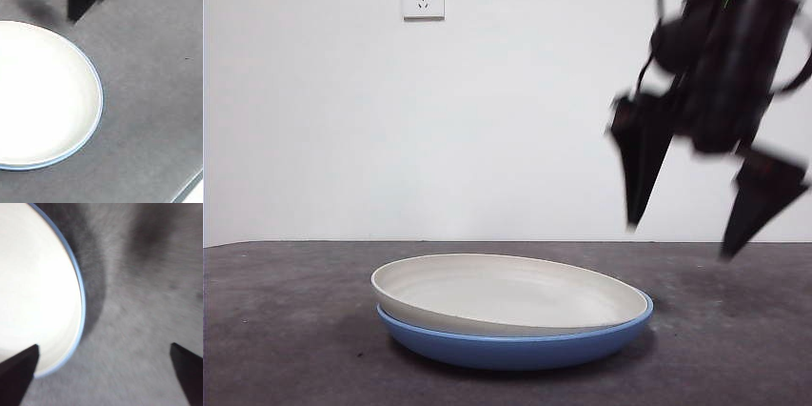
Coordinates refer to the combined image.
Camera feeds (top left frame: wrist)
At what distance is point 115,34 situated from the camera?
638 mm

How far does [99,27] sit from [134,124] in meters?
0.153

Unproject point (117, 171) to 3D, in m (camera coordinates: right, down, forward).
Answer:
(0.017, 0.076, 0.525)

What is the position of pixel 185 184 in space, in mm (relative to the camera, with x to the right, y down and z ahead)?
(91, 91, 536)

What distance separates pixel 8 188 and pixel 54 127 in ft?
0.297

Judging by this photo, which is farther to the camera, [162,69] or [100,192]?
[162,69]

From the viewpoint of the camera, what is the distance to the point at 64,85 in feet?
1.858

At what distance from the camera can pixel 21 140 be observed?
519 mm

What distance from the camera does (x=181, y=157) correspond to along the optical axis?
0.554m

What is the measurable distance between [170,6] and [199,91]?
0.147m

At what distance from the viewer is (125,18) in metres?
0.660

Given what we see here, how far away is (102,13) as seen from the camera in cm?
65.6

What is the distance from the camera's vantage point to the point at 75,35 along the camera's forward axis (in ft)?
2.041

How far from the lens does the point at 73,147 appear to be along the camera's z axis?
520mm

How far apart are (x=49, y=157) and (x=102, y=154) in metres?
0.061

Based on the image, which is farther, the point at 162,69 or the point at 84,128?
the point at 162,69
